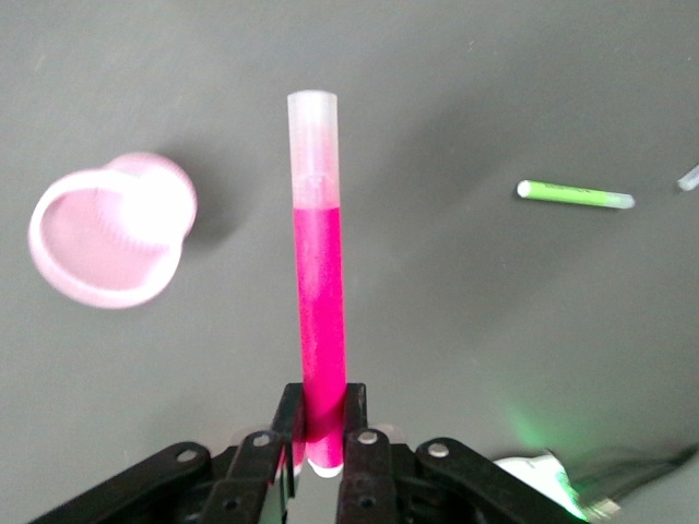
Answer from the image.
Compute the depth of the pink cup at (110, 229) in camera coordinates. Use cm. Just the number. 36.3
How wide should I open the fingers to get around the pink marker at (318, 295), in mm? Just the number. 15
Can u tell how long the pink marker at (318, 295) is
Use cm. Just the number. 12.9
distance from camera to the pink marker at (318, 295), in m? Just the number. 0.136
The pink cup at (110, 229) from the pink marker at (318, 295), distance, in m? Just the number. 0.304
